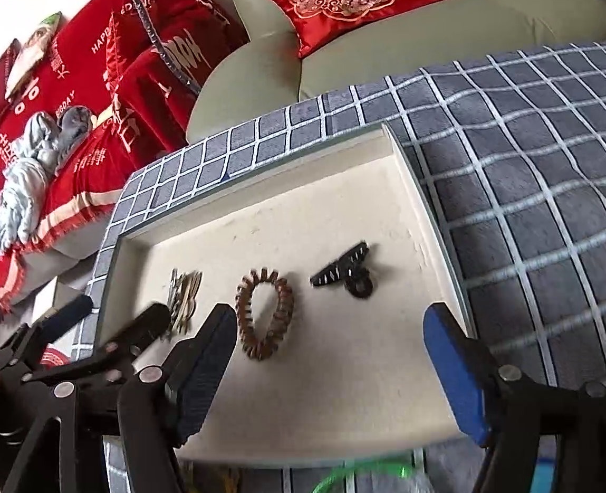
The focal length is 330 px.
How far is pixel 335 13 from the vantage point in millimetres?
594

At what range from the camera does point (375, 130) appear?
8.92 inches

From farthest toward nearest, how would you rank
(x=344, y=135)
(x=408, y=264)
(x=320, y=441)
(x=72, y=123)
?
(x=72, y=123), (x=344, y=135), (x=408, y=264), (x=320, y=441)

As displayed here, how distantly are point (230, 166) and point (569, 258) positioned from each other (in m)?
0.324

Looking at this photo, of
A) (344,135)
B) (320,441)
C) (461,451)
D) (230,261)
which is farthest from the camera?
(230,261)

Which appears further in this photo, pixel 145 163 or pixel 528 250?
pixel 145 163

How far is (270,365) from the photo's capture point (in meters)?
0.200

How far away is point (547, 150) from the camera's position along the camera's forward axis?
18.5 centimetres

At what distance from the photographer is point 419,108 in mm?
262

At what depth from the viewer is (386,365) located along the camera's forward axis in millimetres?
171

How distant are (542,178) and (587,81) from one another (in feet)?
0.514

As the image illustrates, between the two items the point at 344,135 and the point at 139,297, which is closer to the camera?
the point at 344,135

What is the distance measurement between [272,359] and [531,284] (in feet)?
0.548

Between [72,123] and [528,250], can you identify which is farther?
[72,123]

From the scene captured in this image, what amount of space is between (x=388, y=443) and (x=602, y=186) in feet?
0.720

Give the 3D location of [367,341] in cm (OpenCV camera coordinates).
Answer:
(3.7, 5.6, 18.3)

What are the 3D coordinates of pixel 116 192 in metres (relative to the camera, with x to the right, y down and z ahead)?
(-0.614, -0.164, 0.926)

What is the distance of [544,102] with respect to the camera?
20.5 centimetres

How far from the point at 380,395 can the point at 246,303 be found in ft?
0.336

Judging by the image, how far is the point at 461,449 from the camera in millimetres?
130

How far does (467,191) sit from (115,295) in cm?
32.3

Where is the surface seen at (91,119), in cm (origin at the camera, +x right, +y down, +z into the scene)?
(-99.5, -56.1, 118.5)

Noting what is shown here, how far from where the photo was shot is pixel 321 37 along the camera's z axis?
62.3 centimetres
